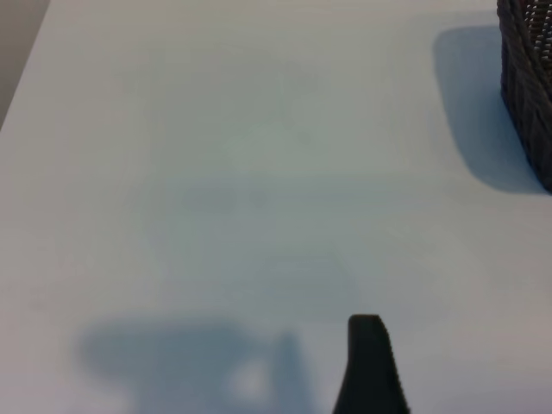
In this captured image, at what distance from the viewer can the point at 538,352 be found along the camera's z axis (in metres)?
0.23

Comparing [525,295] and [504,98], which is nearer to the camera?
[525,295]

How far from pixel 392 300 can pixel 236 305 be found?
0.287 feet

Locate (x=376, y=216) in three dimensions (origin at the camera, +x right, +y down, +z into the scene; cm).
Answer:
(6.0, 1.3, 28.2)

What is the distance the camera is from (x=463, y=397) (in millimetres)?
222

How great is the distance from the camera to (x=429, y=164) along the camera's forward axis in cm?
30.5

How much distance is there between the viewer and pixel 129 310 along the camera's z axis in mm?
250

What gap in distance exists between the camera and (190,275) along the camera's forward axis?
0.26m

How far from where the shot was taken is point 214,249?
10.65 inches

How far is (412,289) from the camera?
25.5 cm

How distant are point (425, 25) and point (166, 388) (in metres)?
0.35

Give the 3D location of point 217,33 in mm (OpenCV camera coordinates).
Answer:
(-55, -140, 387)

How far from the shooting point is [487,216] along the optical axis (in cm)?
28.1

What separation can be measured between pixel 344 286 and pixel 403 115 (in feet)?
0.47

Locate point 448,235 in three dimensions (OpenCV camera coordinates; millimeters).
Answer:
(102, 25, 274)

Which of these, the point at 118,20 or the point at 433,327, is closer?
the point at 433,327

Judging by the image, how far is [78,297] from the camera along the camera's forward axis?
255mm

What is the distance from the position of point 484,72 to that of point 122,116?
28.3 cm

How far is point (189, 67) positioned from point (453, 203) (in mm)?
227

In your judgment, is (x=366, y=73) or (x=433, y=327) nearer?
(x=433, y=327)

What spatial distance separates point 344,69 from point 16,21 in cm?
33.5
